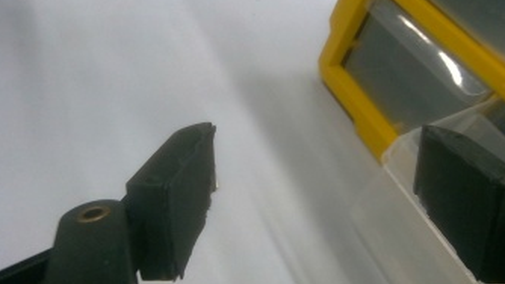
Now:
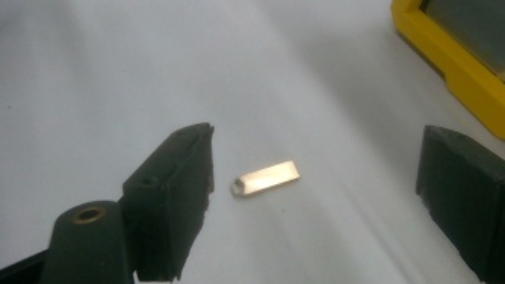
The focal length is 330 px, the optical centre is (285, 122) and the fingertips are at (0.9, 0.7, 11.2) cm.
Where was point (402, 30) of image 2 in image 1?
[326, 80]
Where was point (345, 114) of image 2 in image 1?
[268, 142]
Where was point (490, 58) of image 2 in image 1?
[390, 112]
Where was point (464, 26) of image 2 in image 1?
[372, 83]
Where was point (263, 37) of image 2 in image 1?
[209, 69]
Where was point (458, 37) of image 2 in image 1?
[367, 91]
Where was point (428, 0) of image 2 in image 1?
[346, 59]
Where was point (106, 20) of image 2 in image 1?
[66, 34]
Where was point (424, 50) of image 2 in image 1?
[340, 98]
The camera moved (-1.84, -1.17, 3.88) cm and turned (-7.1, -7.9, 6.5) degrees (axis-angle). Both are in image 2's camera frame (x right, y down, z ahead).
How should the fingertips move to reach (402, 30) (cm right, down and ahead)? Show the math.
Same point in image 1: (326, 80)
Lens distortion: small
Corrected for the turn = (326, 80) rotated by (7.1, 7.9, -6.5) degrees = (367, 29)
Disparity in x = 367 - 402 = -35 px
Pixels from centre = 367 - 285 = 82 px
Depth = (focal length × move right - pixels from centre × move ahead) / disparity = (330 × (-1.84) - 82 × 3.88) / (-35) = (-607.2 - 318.16) / (-35) = -925.36 / (-35) = 26.4 cm
Right of the camera = (x - centre x) × depth / focal length = (402 - 285) × 26.4 / 330 = 9.4 cm
Down from the camera = (y - centre y) × depth / focal length = (30 - 122) × 26.4 / 330 = -7.4 cm
From the fingertips = (right, down, depth) - fingertips = (9.4, -7.4, 26.4) - (0.9, 0.7, 11.2) = (8.5, -8.1, 15.2) cm
Would closing now pinch that exact spot? no
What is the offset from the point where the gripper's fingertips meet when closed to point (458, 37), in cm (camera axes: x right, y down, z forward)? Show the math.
Same point in image 1: (367, 91)
Lens distortion: small
Corrected for the turn = (367, 91) rotated by (7.1, 7.9, -6.5) degrees = (413, 34)
Disparity in x = 413 - 458 = -45 px
Pixels from centre = 413 - 285 = 128 px
Depth = (focal length × move right - pixels from centre × move ahead) / disparity = (330 × (-1.84) - 128 × 3.88) / (-45) = (-607.2 - 496.64) / (-45) = -1103.84 / (-45) = 24.5 cm
Right of the camera ≈ 13.1 cm
Down from the camera ≈ -6.4 cm
From the fingertips = (right, down, depth) - fingertips = (13.1, -6.4, 24.5) - (0.9, 0.7, 11.2) = (12.2, -7.1, 13.3) cm
Would closing now pinch that exact spot? no
